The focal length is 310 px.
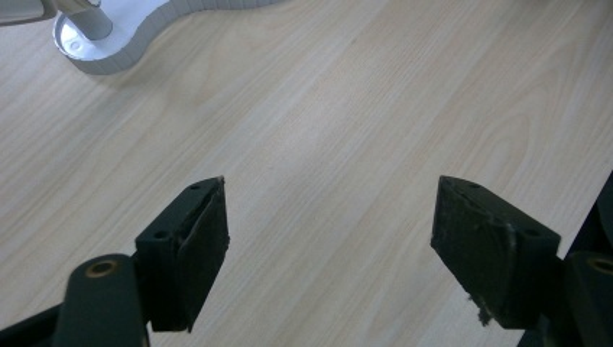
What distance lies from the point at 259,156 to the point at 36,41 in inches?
7.59

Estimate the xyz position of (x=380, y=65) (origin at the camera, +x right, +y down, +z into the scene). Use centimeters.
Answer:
(5.3, -7.7, 22.3)

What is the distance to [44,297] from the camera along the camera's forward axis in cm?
18.2

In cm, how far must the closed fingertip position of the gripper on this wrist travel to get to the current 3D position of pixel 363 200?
8.7

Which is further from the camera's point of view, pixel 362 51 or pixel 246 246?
pixel 362 51

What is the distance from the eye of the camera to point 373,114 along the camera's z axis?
0.696ft

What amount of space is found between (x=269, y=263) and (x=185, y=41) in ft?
0.561

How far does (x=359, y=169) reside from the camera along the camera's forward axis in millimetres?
202

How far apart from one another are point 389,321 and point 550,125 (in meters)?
0.168

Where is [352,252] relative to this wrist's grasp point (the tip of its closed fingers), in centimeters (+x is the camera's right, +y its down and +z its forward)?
(1.7, 3.9, 7.4)

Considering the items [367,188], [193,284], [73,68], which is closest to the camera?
[193,284]

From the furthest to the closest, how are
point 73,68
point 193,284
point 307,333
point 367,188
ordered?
point 73,68
point 367,188
point 307,333
point 193,284

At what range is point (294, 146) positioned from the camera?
206 mm

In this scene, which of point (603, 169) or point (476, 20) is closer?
point (603, 169)

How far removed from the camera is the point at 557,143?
20.5 cm

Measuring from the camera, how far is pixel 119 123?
0.212 metres

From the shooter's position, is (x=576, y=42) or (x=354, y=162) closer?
(x=354, y=162)

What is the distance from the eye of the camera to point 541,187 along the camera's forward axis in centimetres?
19.7

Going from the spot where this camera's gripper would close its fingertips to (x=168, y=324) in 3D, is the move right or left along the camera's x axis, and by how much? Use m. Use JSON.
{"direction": "left", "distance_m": 0.041}

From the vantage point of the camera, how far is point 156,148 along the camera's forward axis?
0.680 ft

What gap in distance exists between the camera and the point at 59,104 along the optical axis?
0.713 ft

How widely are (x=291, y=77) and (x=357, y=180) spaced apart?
0.283 ft

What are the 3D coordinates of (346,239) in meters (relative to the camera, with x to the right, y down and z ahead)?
(0.024, 0.040, 0.190)

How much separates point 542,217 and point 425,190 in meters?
0.073

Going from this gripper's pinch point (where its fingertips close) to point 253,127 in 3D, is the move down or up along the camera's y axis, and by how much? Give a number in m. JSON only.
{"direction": "up", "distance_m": 0.038}

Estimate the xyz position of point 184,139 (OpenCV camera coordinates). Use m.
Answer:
(-0.082, -0.023, 0.209)

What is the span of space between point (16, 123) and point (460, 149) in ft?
0.985
